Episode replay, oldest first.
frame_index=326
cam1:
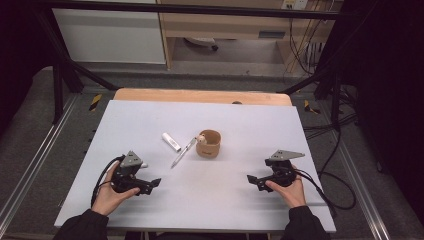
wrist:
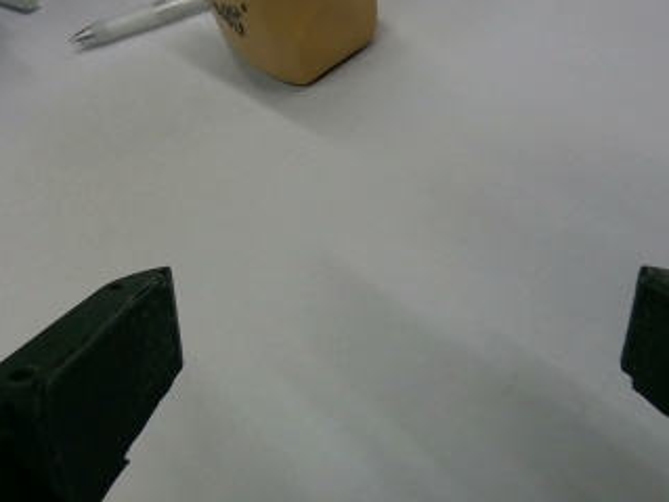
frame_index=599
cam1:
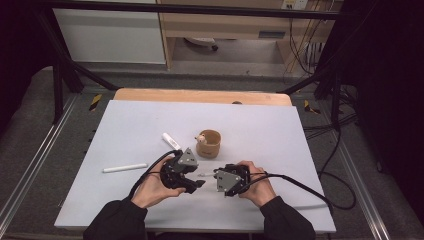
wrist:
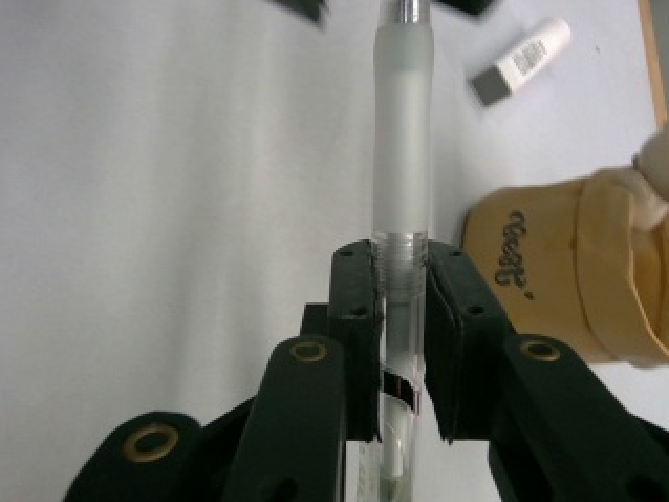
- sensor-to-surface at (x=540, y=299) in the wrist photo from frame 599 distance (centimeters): 16.8
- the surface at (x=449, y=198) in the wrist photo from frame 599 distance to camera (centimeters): 21.8
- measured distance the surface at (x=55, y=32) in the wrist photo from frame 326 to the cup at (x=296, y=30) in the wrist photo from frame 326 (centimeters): 20.2
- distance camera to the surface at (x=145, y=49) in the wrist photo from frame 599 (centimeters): 15.0
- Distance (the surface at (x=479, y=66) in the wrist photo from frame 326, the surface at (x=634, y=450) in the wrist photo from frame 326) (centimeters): 16.0
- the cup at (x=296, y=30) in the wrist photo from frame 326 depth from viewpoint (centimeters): 18.8
